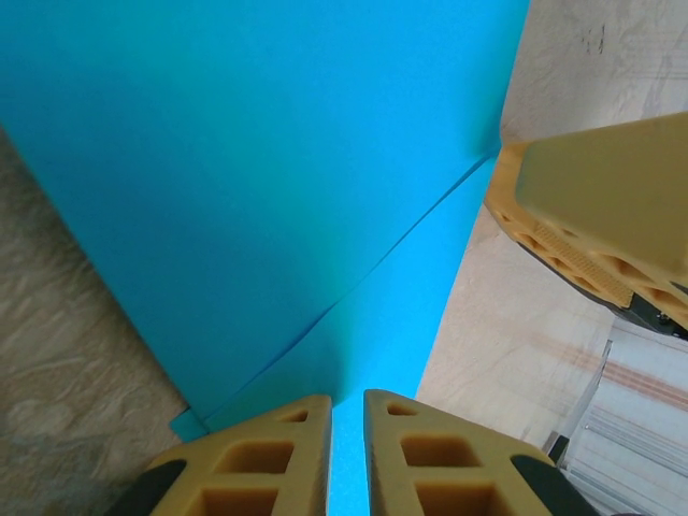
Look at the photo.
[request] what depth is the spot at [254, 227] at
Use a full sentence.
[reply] The range from the camera to the spot at [254, 227] is 0.064 m.
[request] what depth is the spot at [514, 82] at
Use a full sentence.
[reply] The range from the camera to the spot at [514, 82] is 0.120 m.
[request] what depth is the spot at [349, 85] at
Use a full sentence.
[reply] The range from the camera to the spot at [349, 85] is 0.069 m.
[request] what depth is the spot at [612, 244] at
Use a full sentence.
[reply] The range from the camera to the spot at [612, 244] is 0.083 m.
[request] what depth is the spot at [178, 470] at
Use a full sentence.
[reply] The range from the camera to the spot at [178, 470] is 0.061 m.
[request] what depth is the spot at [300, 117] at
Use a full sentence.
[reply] The range from the camera to the spot at [300, 117] is 0.064 m.
